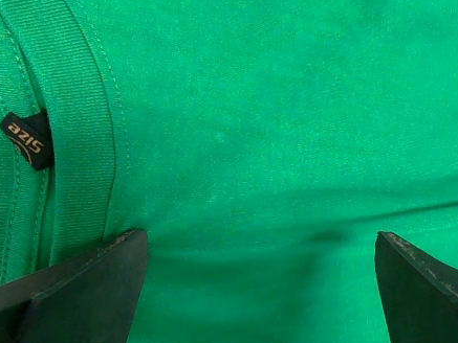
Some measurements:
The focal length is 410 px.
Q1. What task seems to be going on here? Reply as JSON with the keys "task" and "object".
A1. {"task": "handling or folding a garment", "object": "green cloth garment"}

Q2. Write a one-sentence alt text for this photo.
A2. Close-up of green fabric with a ribbed, stitched band and a small black tag, seen between two dark gripper fingers.

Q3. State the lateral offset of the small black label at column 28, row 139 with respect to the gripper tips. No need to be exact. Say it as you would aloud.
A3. Seven centimetres left.

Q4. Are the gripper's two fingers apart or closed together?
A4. The two fingers are apart, with a wide gap between them.

